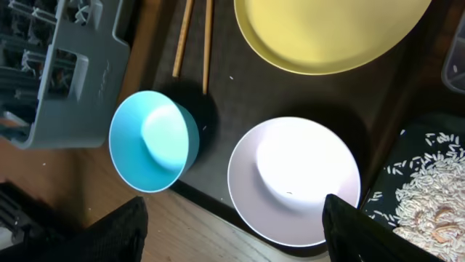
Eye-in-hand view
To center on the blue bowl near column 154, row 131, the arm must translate left.
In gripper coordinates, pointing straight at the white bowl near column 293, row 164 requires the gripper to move down.
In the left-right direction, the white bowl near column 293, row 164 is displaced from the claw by 66 mm right.
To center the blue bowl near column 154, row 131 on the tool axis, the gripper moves 107 mm left and 66 mm down.
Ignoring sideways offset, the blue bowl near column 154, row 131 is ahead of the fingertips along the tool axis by 224 mm.
